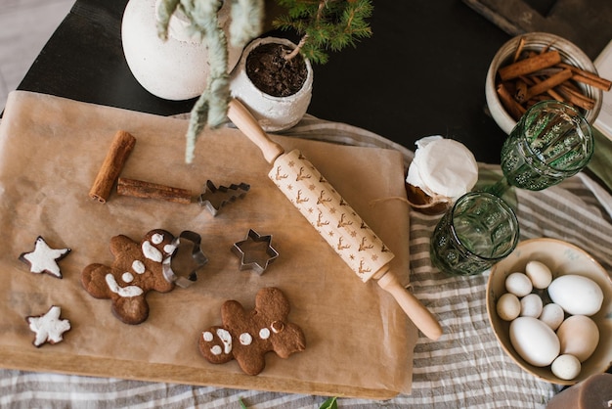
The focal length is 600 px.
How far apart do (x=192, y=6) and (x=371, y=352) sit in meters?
0.55

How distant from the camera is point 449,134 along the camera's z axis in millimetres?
1129

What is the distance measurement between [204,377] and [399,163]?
18.8 inches

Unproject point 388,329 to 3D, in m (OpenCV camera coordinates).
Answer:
(0.13, 0.19, 0.93)

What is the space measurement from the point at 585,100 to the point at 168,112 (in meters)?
0.73

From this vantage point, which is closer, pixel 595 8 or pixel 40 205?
pixel 40 205

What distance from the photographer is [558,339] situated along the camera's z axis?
98 centimetres

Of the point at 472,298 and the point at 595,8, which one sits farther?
the point at 595,8

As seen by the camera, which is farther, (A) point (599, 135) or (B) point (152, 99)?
(A) point (599, 135)

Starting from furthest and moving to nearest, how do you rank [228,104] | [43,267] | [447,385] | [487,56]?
[487,56] > [447,385] > [43,267] > [228,104]

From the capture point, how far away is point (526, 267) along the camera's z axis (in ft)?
3.34

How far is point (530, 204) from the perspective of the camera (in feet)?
3.67

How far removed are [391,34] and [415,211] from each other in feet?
1.17

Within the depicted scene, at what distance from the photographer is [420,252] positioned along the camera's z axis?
1.03 m

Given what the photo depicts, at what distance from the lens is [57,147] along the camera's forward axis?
2.89 feet

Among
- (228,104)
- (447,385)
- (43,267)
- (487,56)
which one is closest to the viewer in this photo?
(228,104)

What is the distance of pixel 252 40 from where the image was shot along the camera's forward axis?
1004 mm

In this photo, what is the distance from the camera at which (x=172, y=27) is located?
2.68 feet

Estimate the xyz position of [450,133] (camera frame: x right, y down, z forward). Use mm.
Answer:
(270, -133, 1130)

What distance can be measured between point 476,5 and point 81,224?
85 cm

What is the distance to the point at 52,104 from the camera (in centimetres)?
89

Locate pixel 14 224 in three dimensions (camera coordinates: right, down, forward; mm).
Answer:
(-401, 28, 828)

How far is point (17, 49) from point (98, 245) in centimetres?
111
